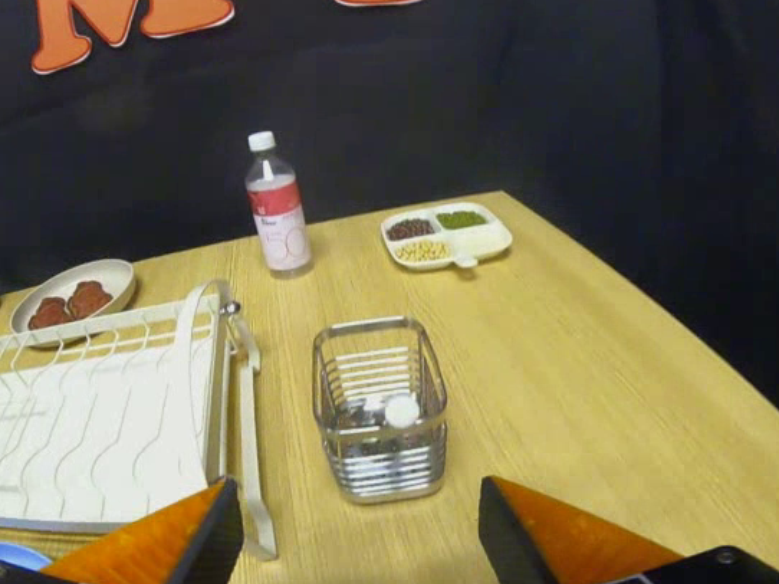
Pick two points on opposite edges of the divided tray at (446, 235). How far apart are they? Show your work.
Physical size: about 14.8 cm
Opposite edges: (384, 244), (510, 230)
Size in pixels = sqrt((510 - 384)^2 + (244 - 230)^2) = 127 px
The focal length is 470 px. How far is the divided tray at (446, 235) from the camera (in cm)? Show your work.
Depth = focal length * physical size / size in pixels = 470 * 14.8 / 127 = 54.8 cm
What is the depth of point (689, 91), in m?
0.540
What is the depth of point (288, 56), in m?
0.588
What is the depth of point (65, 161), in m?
0.624
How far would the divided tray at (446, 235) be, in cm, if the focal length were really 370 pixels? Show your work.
Depth = focal length * physical size / size in pixels = 370 * 14.8 / 127 = 43.1 cm
